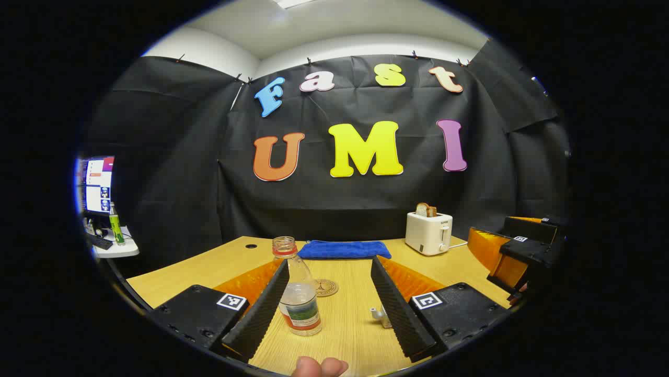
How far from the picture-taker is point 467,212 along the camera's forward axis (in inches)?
23.39

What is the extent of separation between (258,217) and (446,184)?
0.93m

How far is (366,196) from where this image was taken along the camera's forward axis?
0.71 m

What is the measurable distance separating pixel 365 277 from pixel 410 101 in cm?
92.6

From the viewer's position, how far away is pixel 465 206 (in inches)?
23.72

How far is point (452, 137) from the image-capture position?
0.63 meters

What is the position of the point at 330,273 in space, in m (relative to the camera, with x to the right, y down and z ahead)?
(-0.008, 0.262, 0.424)

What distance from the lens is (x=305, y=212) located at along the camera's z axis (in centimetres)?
73.5

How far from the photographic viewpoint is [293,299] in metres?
0.16

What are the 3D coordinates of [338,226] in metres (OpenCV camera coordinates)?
(0.022, 0.173, 0.720)

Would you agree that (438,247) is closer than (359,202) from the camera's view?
Yes

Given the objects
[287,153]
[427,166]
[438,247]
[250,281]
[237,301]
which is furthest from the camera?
[287,153]

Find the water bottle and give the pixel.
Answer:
(299,298)

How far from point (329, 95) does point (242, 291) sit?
3.233 feet

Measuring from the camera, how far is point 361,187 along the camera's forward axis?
0.72 metres

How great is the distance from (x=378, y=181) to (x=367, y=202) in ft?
0.37

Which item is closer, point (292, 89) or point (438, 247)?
point (438, 247)

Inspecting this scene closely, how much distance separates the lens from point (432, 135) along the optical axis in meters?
0.67
